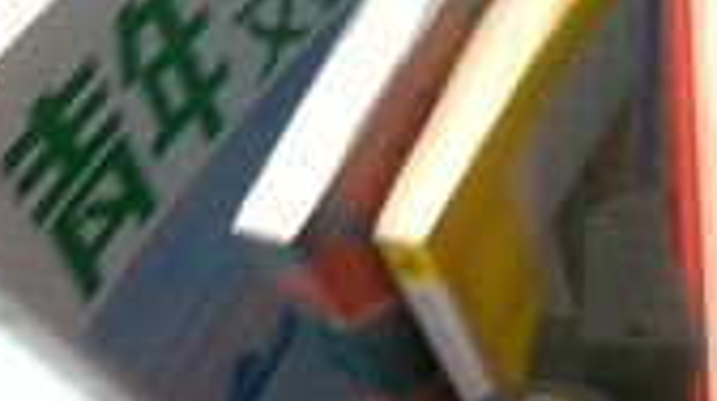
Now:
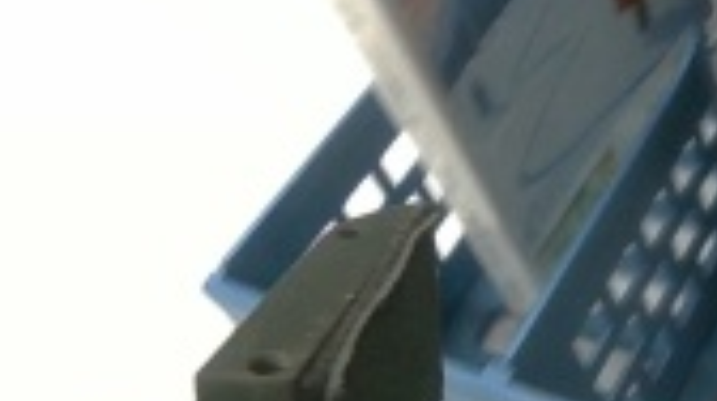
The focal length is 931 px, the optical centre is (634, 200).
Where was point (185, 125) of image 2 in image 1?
out of view
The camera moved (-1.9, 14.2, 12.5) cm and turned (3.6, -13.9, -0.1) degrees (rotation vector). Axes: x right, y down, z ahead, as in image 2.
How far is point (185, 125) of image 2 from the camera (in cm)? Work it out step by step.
Match in image 1: out of view, so can't triangulate
Estimated depth ≈ 41.0 cm
